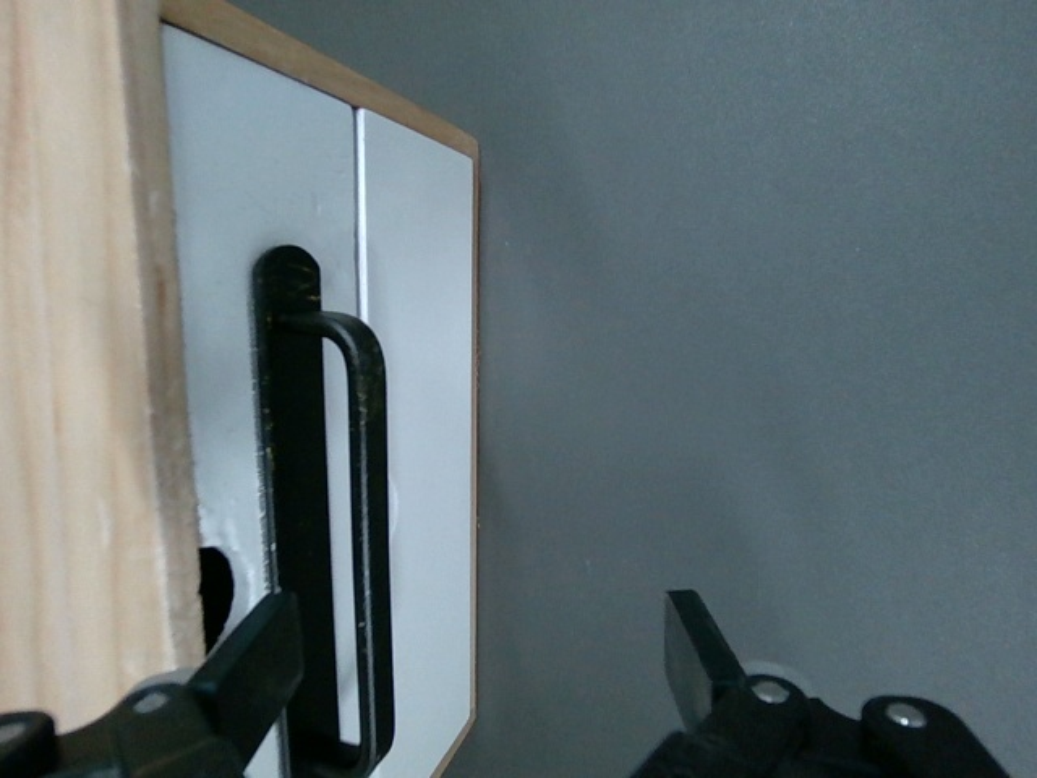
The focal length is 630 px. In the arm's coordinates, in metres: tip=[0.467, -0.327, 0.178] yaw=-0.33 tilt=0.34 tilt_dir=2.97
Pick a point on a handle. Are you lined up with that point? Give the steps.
Handle: pixel (294, 324)
Going straight down, the gripper lands at: (620, 463)
Error right in the image ≈ -0.072 m
Error up in the image ≈ 0.081 m
Image right, in the arm's axes = (cos(yaw), sin(yaw)) = (cos(-0.33), sin(-0.33)) = (0.946, -0.324)
Image up, in the arm's axes = (-sin(yaw), cos(yaw)) = (0.324, 0.946)
Move = error right × image right + error up × image up = -0.072 × (0.946, -0.324) + 0.081 × (0.324, 0.946) = (-0.042, 0.100) m
New position = tip + move = (0.467, -0.327) + (-0.042, 0.100) = (0.425, -0.227) m
Length of the move = √((-0.042)² + 0.100²) = 0.108 m
Lined up (within 0.02 m)? 0.108 ≥ 0.02, so no
